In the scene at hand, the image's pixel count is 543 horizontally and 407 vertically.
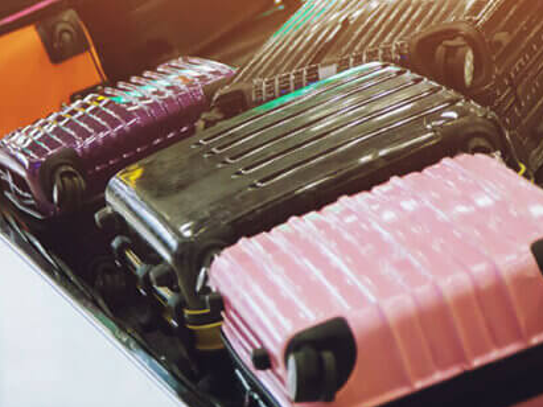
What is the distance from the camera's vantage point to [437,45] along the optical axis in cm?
227

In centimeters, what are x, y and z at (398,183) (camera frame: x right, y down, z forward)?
(19, -3, 183)

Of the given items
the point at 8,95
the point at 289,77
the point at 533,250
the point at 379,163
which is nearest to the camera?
the point at 533,250

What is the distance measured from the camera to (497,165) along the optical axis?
181 centimetres

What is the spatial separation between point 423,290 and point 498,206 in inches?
7.7

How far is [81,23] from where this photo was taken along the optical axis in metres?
2.80

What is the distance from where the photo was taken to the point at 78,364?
2.11 meters

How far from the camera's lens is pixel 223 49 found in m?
3.24

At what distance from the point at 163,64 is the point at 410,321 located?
146cm

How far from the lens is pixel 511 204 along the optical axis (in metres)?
1.68

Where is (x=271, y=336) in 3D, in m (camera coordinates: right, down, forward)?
(0.00, 0.17, 1.60)

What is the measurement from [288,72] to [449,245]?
32.4 inches

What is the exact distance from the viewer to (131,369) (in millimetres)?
1906

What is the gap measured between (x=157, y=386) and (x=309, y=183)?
1.25 ft

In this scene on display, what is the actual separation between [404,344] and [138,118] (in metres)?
1.05

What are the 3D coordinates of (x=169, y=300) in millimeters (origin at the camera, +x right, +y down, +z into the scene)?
(-157, 149, 1902)

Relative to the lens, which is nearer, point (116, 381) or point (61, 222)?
point (116, 381)

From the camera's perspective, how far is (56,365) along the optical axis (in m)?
2.20

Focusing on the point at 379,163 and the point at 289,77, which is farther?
the point at 289,77

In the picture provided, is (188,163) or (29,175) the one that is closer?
(188,163)

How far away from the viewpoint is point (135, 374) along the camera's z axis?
1.90 metres

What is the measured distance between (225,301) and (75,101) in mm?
951

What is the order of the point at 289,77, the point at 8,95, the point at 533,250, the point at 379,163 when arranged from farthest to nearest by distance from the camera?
the point at 8,95 → the point at 289,77 → the point at 379,163 → the point at 533,250
